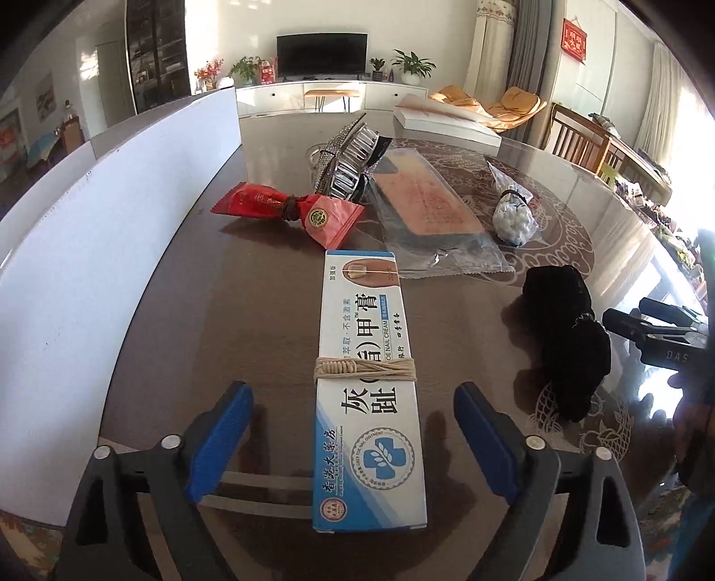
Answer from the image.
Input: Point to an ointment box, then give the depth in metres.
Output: (369,389), 0.11 m
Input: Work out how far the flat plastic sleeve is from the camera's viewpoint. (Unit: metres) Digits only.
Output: 0.21
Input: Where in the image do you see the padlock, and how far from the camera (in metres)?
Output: Can't see any padlock
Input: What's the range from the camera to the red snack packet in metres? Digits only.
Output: 0.19
